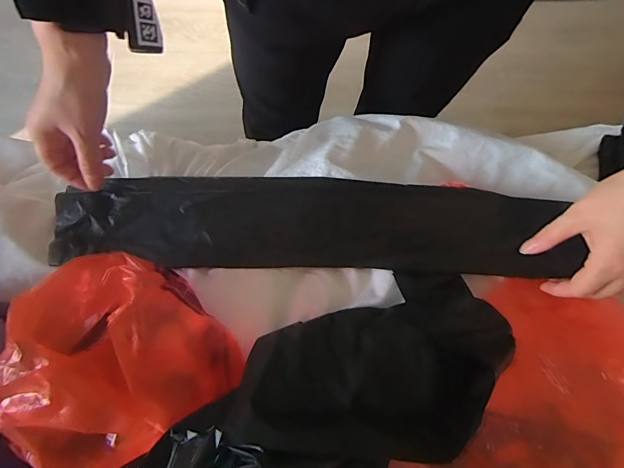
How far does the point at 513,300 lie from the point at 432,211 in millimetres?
120

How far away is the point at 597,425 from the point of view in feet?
1.065

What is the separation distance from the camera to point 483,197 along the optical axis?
1.234ft

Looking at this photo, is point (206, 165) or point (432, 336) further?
point (206, 165)

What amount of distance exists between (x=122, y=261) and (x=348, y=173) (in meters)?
0.225

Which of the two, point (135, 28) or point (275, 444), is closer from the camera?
point (275, 444)

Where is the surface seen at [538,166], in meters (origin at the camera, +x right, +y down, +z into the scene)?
(0.268, -0.080, 0.445)

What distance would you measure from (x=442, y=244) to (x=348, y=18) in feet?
1.014

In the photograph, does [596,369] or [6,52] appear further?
[6,52]

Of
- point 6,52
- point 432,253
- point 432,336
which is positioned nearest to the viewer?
point 432,336

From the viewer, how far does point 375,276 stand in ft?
1.157

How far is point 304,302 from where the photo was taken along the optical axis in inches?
13.55

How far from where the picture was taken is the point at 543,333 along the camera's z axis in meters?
0.361

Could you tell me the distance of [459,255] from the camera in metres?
0.365

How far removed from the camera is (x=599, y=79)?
128.4cm

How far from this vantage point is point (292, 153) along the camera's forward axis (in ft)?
1.369

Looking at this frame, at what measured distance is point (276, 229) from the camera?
36.0 cm

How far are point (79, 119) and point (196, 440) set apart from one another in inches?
10.58

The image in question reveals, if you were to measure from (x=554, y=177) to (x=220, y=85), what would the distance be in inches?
41.19

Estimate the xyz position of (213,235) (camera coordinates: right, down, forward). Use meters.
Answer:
(-0.095, 0.001, 0.360)

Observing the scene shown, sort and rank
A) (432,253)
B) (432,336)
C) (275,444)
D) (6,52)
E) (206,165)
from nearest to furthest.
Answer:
(275,444), (432,336), (432,253), (206,165), (6,52)

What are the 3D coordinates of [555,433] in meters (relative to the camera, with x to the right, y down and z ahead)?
(0.215, 0.176, 0.331)

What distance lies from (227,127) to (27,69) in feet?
2.479
